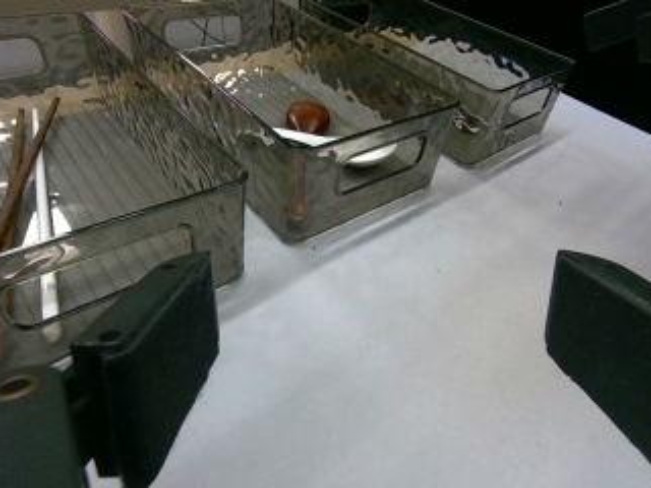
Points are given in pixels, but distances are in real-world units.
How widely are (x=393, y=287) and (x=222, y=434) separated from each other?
0.136 metres

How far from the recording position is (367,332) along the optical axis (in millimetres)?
260

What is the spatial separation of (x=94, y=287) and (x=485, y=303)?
0.239 meters

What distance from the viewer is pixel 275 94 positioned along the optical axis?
46.2cm

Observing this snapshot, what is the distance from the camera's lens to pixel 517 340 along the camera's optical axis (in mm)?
267

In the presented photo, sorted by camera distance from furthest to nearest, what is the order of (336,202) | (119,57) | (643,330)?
(119,57) → (336,202) → (643,330)

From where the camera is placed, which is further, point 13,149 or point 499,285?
point 13,149

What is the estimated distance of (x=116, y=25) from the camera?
38.8 cm

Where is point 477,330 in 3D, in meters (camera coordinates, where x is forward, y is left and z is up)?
(0.270, -0.094, -0.054)

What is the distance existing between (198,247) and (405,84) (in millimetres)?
224

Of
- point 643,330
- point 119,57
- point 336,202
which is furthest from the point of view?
point 119,57

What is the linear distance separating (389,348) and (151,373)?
200mm

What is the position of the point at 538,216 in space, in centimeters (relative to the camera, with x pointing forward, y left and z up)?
(36.4, -18.0, 2.3)

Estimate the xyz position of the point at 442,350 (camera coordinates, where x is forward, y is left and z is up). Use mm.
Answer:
(256, -69, -63)

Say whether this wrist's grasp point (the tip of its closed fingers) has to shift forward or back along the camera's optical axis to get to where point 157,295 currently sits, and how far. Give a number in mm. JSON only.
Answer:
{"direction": "back", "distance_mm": 36}

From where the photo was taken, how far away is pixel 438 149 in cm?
34.3

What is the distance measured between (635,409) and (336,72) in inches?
15.92

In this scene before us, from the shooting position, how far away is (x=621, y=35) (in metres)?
0.284

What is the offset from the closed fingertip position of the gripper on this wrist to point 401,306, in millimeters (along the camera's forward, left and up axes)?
(164, -33, -32)

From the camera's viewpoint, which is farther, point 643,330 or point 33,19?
point 33,19

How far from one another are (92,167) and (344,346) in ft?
0.764

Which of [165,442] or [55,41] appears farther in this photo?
[55,41]

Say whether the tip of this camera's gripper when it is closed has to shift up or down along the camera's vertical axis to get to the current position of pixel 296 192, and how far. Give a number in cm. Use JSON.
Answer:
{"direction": "up", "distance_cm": 3.9}

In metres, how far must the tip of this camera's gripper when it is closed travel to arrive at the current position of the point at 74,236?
0.139

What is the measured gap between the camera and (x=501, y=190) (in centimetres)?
38.6

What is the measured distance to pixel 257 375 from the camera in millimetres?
233

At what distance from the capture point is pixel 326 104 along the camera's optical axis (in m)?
0.453
